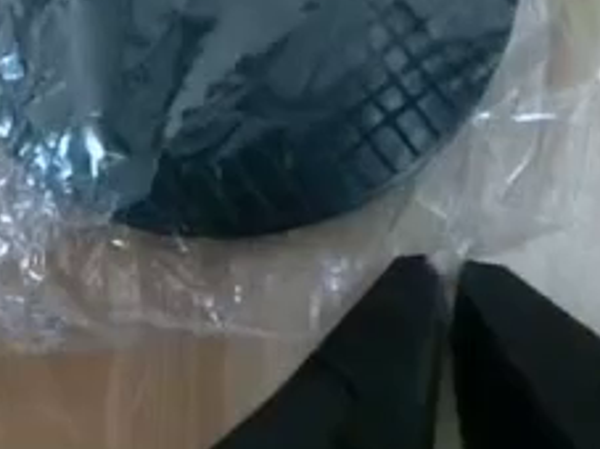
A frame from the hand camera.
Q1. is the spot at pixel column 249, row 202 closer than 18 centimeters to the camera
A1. yes

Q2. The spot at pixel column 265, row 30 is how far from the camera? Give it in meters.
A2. 0.104 meters

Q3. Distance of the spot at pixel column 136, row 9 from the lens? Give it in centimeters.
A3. 10.5 centimeters

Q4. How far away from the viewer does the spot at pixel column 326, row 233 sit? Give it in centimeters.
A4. 10.7 centimeters

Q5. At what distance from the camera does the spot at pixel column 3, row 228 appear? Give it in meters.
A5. 0.106 meters

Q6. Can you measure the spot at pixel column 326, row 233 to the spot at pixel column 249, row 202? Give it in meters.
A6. 0.011 meters

